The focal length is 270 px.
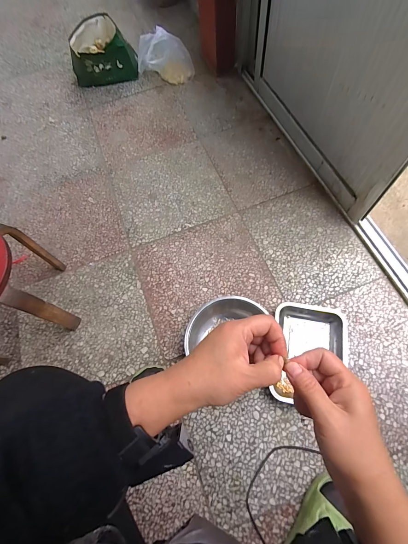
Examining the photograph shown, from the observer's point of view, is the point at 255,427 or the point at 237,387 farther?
the point at 255,427

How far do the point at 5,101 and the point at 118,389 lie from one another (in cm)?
175.1

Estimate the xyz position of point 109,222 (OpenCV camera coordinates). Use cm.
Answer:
(-34.7, -18.4, 99.5)

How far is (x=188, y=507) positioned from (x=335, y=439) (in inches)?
23.81

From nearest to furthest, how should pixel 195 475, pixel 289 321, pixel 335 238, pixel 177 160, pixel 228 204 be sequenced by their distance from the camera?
pixel 195 475 < pixel 289 321 < pixel 335 238 < pixel 228 204 < pixel 177 160

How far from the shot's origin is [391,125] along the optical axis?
2.104ft

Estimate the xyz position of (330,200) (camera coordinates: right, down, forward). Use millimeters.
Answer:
(446, -250, 952)

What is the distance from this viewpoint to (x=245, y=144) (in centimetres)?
110.8

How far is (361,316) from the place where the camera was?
0.793 meters

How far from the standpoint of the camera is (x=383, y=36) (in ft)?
1.928

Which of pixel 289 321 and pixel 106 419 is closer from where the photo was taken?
pixel 106 419

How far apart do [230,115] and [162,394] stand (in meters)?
1.241

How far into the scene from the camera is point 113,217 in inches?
39.47

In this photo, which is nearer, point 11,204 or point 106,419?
point 106,419

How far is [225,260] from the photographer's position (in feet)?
2.939

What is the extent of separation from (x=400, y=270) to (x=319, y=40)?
714 mm

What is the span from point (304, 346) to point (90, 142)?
1.183 m

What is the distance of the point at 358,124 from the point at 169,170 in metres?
0.651

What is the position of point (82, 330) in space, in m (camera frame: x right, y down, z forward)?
(-0.368, 0.178, 0.820)

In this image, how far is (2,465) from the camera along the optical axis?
219 millimetres

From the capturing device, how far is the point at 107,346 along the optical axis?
80.2 centimetres

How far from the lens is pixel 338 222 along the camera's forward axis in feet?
3.016

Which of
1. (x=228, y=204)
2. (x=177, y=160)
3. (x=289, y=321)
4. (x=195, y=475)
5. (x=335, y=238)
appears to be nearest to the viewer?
(x=195, y=475)
